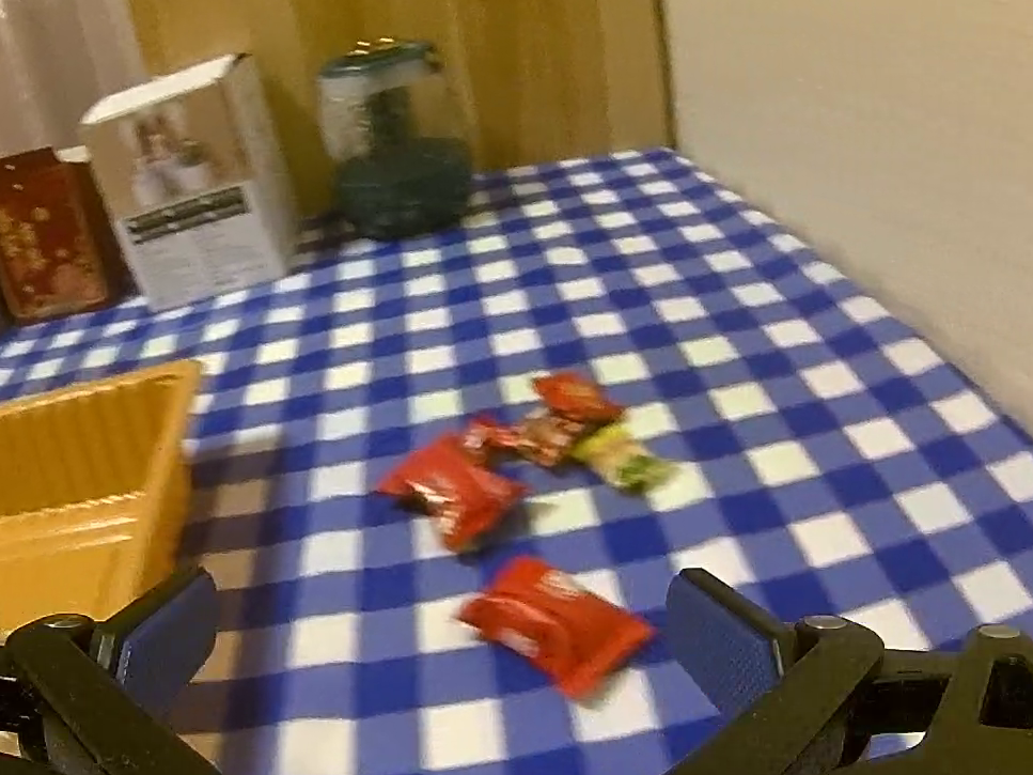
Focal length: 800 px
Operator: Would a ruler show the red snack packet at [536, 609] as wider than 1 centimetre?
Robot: yes
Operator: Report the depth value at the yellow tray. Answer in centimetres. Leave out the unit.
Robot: 44.1
